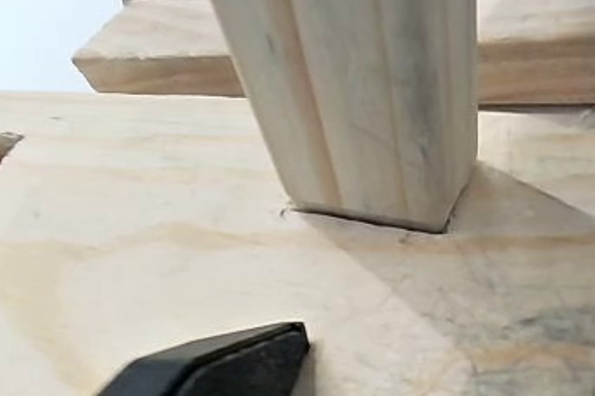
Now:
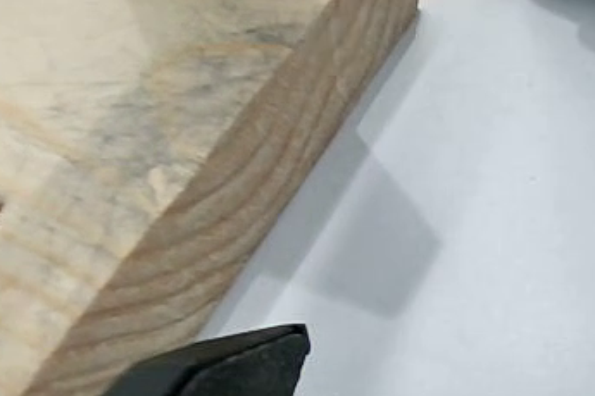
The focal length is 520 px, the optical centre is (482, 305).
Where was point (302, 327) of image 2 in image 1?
on the gripper
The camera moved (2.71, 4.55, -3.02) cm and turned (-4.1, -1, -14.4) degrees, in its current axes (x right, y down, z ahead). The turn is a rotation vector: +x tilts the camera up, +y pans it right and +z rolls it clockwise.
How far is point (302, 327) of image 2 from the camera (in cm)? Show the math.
In image 1: it moves with the camera, so can't triangulate
Depth by eye: about 9.3 cm
